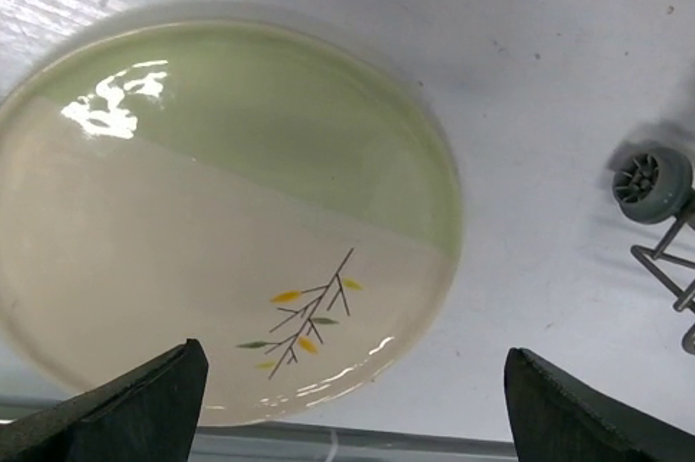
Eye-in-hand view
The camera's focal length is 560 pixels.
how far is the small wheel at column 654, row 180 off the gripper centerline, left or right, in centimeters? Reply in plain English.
About 12.9 cm to the right, I think.
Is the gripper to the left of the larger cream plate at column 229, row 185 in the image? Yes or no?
No.
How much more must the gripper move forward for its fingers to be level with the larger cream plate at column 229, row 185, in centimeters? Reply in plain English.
Close to 9.8 cm.
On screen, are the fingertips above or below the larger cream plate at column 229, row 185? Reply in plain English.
The fingertips appear below the larger cream plate at column 229, row 185 in the picture.
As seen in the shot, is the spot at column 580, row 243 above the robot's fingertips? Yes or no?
Yes.
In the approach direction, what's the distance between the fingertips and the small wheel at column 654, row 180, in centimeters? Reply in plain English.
11.8 cm from the fingertips.
